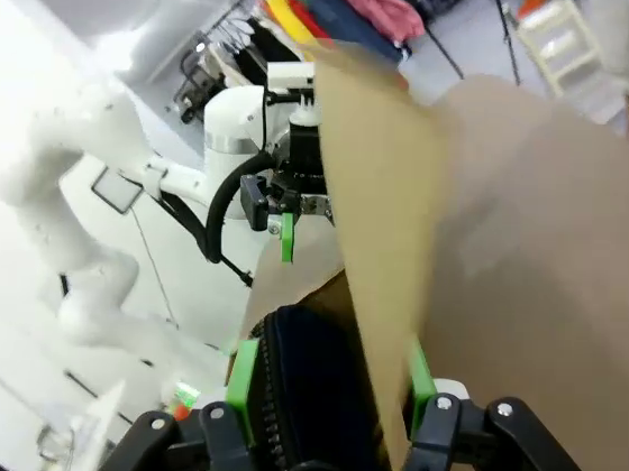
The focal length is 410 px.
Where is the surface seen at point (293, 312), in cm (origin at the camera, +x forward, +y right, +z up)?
(35.1, -1.8, -6.7)

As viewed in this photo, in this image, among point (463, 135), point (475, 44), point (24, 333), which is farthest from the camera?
point (475, 44)

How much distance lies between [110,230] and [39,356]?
103.3 cm

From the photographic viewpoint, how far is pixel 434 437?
0.293ft

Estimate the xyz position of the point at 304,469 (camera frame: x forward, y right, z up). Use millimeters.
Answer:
(215, -6, -139)

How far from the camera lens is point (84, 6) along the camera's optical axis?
7.741 ft

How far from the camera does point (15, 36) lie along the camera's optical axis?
1386mm

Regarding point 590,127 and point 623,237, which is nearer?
point 623,237

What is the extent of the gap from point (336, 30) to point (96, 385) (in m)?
2.398

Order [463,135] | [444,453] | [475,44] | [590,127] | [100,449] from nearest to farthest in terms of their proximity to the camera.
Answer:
1. [444,453]
2. [590,127]
3. [463,135]
4. [100,449]
5. [475,44]

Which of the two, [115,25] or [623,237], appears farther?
[115,25]

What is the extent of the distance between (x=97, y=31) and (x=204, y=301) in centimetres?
266.0

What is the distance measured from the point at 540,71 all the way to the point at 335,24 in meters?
1.378

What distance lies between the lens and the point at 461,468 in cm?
23.4

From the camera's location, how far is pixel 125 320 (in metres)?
0.748

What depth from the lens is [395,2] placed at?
1.585 m

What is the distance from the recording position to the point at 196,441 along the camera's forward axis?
3.81 inches

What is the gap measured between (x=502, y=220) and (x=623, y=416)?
0.246m

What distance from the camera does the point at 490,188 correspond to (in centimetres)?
43.8

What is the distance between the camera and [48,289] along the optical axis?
2.042 m

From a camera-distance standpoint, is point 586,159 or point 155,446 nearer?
point 155,446

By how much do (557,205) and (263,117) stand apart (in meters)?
0.309

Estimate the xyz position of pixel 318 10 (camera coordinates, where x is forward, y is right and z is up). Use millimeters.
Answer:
(1515, 12, 933)
